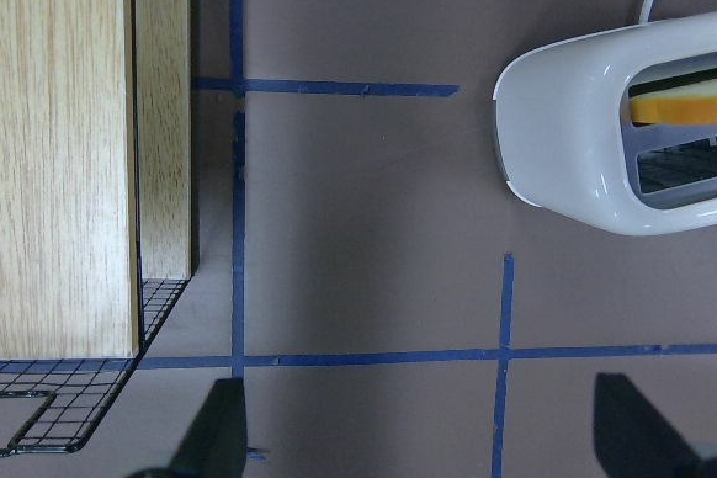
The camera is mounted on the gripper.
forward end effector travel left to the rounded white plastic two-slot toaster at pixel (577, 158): 20.1 centimetres
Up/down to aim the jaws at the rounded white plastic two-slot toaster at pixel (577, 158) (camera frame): Up
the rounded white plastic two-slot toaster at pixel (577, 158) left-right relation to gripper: Right
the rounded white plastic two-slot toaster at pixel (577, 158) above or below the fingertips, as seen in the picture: Above
